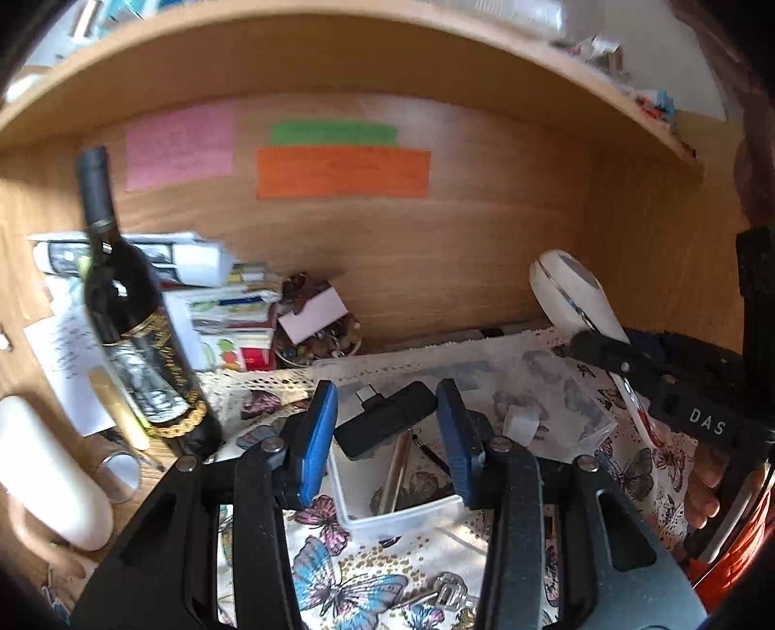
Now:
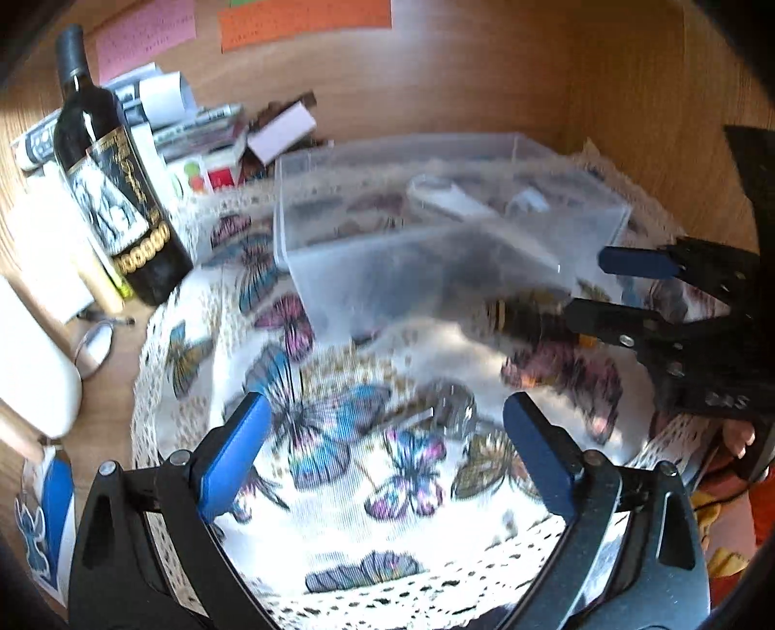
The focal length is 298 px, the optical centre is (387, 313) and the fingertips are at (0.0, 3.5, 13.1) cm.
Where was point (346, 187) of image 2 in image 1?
[368, 373]
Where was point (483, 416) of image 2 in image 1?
[472, 596]
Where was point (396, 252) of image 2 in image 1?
[425, 512]
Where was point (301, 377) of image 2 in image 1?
[340, 567]
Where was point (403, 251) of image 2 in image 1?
[431, 505]
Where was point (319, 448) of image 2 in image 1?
[355, 614]
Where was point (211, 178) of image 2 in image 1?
[244, 355]
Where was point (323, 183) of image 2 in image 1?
[349, 372]
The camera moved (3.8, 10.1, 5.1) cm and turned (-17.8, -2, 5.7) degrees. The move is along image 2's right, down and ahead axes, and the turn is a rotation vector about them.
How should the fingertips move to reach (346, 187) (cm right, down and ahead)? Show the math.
In image 1: (368, 373)
Lens distortion: too large to triangulate
Estimated depth ≈ 30.9 cm
Right of the camera ≈ -4.6 cm
Down from the camera ≈ -14.0 cm
From the fingertips = (right, down, depth) - fingertips = (-4.6, -14.0, 30.9) - (0.0, 3.5, 13.1) = (-4.6, -17.5, 17.8) cm
If I closed now, would that point be between the fingertips? no
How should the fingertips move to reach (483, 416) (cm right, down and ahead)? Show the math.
In image 1: (472, 596)
Lens distortion: too large to triangulate
Estimated depth ≈ 15.0 cm
Right of the camera ≈ 5.3 cm
Down from the camera ≈ 5.6 cm
From the fingertips = (right, down, depth) - fingertips = (5.3, 5.6, 15.0) - (0.0, 3.5, 13.1) = (5.3, 2.1, 1.9) cm
If I closed now, would that point be between the fingertips? no
